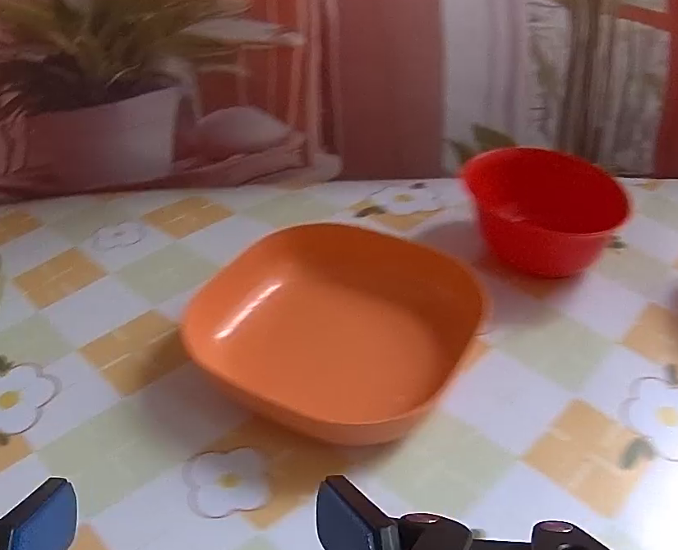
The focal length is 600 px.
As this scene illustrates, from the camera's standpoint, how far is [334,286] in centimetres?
38.4

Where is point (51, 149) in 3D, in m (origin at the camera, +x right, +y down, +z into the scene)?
(-0.270, -0.127, 0.538)

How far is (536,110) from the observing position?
25.50 inches

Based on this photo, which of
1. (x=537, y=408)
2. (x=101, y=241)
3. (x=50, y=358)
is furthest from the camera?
(x=101, y=241)

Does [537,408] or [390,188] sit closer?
[537,408]

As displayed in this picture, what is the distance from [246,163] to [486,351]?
0.348 metres

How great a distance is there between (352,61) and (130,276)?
31.3cm

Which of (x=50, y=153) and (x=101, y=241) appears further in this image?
(x=50, y=153)

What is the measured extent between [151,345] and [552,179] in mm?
311

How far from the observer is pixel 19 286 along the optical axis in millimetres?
403

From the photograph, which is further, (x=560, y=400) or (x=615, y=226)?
(x=615, y=226)

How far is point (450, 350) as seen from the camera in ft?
1.094

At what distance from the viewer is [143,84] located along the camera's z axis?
526 millimetres

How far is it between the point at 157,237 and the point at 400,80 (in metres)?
0.303

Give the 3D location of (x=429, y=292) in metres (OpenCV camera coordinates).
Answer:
(0.054, 0.010, 0.365)

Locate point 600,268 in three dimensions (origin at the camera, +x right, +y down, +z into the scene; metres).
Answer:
(0.188, -0.009, 0.412)

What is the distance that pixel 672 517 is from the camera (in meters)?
0.252

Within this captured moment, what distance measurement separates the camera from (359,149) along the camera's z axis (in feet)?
2.089

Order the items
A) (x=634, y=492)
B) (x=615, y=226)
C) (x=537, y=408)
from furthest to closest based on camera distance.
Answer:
1. (x=615, y=226)
2. (x=537, y=408)
3. (x=634, y=492)

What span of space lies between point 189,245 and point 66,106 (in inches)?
8.21

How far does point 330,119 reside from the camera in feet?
2.005

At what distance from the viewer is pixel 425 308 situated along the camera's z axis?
1.192 feet

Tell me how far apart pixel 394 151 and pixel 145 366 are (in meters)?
0.399
